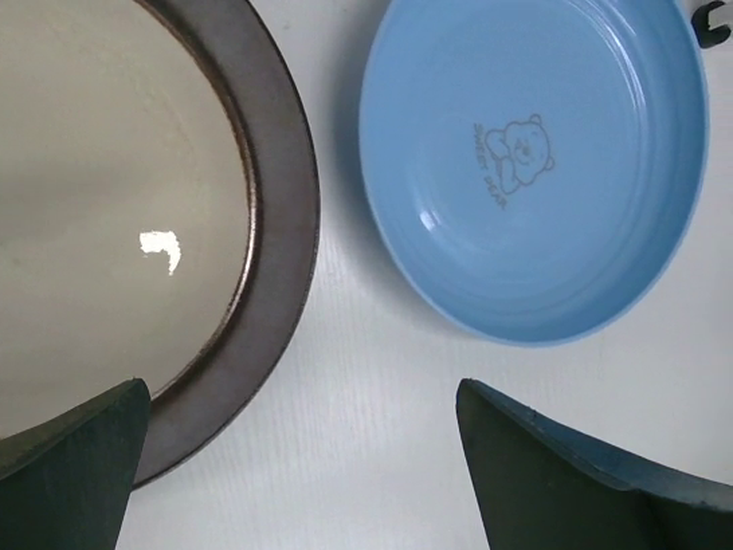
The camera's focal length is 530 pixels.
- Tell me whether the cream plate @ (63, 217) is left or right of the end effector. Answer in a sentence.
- To reach the cream plate @ (63, 217), the hand has to go left.
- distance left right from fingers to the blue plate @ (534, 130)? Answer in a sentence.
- The lateral offset of the blue plate @ (534, 130) from the gripper fingertips is 12.0 cm right.
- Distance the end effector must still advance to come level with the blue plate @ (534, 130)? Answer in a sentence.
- Measured along the approach axis, the fingertips are short of the blue plate @ (534, 130) by 17.1 cm.
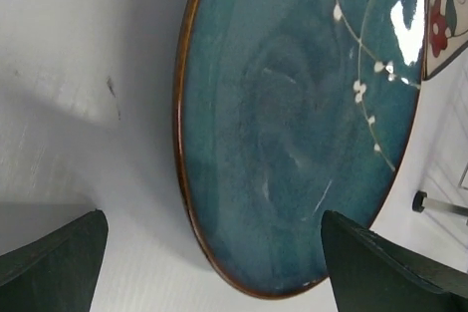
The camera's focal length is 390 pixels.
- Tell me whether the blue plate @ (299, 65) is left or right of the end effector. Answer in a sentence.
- To reach the blue plate, the hand has to go right.
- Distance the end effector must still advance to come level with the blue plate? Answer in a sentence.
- Measured along the approach axis, the fingertips are short of the blue plate by 9.2 cm.
